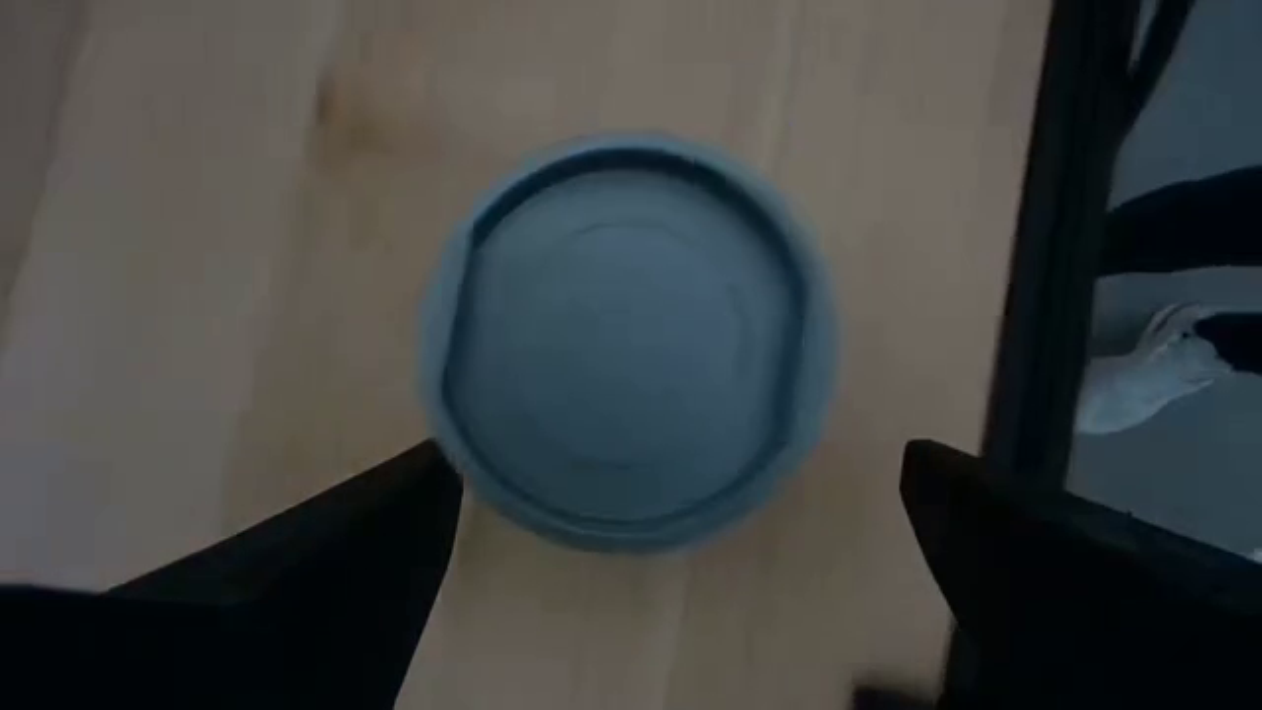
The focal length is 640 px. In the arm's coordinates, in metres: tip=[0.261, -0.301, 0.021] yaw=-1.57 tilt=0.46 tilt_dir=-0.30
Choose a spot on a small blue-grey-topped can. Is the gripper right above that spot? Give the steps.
Small blue-grey-topped can: pixel (628, 316)
Going straight down, the gripper lands at: (694, 472)
Gap right in the image ≈ -0.011 m
Gap up in the image ≈ 0.027 m
Image right, in the arm's axes = (cos(yaw), sin(yaw)) = (cos(-1.57), sin(-1.57)) = (0.001, -1.000)
Image up, in the arm's axes = (-sin(yaw), cos(yaw)) = (1.000, 0.001)
Move = gap right · image right + gap up · image up = -0.011 · (0.001, -1.000) + 0.027 · (1.000, 0.001) = (0.027, 0.011) m
Goal = tip + move = (0.261, -0.301) + (0.027, 0.011) = (0.288, -0.290) m
Distance to move = √(0.027² + 0.011²) = 0.029 m
Lined up (within 0.02 m)? 0.029 ≥ 0.02, so no
